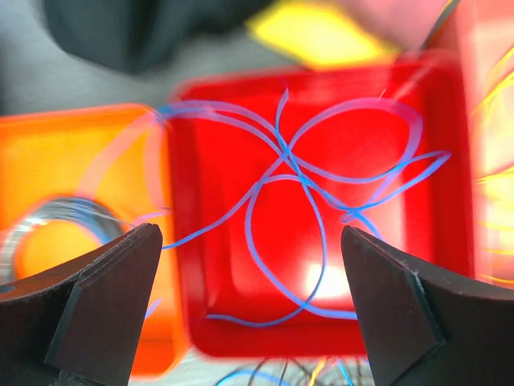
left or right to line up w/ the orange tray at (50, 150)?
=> Left, as far as I can tell.
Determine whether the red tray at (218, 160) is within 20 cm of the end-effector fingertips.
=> yes
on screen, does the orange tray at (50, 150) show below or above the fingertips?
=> In the frame, the orange tray at (50, 150) is above the fingertips.
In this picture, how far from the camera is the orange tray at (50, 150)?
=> Estimated at 27.3 cm.
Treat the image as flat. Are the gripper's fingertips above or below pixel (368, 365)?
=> In the image, the gripper's fingertips are above pixel (368, 365).
